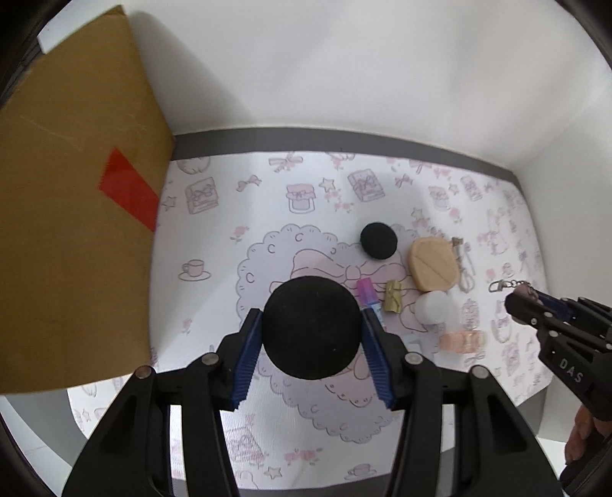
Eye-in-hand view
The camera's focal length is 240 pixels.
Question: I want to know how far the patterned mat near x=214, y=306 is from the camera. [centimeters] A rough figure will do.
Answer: Depth: 21 cm.

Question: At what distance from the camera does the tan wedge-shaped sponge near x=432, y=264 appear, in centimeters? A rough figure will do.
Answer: About 23 cm from the camera.

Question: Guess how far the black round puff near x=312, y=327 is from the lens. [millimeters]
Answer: Close to 107 mm.

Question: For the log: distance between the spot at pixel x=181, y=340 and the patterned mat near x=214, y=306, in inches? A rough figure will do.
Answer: Roughly 2 in.

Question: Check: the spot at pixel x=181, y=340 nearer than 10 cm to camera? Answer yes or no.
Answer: No.

